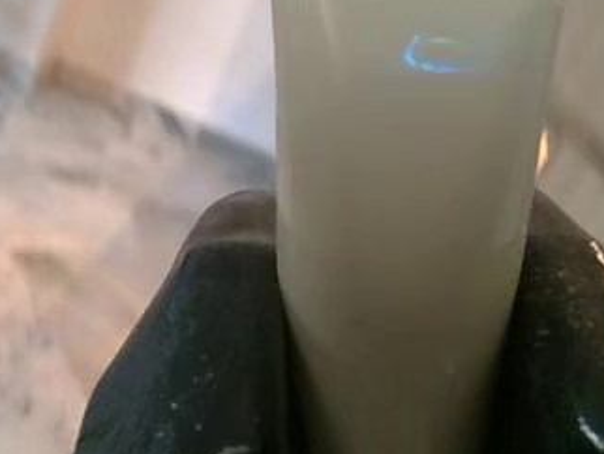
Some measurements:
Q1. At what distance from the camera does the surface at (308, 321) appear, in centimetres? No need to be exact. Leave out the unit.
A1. 6

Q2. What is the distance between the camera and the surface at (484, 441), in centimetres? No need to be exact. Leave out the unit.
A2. 7

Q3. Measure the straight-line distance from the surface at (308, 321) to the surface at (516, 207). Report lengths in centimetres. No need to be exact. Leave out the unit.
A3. 2

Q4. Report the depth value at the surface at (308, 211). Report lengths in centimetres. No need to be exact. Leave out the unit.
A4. 6

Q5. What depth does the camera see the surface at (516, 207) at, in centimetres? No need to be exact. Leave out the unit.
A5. 6

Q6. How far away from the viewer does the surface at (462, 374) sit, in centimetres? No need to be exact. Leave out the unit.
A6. 6

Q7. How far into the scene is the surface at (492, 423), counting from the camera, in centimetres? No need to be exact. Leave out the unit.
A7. 7

